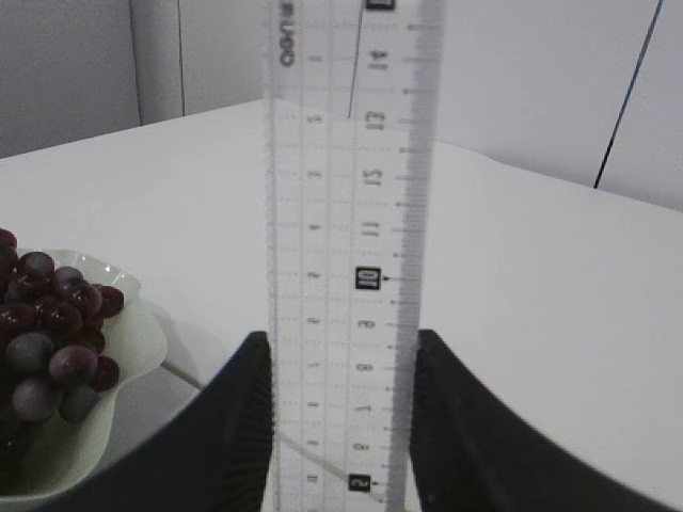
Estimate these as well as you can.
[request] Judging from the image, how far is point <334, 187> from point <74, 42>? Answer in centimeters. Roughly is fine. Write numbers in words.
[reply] One hundred twelve centimetres.
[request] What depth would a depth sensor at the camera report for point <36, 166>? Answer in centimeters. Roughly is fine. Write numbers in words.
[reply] Sixty centimetres.
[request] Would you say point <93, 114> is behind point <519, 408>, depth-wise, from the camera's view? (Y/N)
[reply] Y.
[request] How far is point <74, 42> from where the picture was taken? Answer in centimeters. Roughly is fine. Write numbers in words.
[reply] One hundred two centimetres.
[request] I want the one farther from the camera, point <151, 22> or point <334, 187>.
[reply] Point <151, 22>.
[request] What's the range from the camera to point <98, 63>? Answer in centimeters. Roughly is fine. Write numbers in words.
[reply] One hundred eight centimetres.
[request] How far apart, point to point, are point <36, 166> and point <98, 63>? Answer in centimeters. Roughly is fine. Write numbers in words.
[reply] Fifty-eight centimetres.
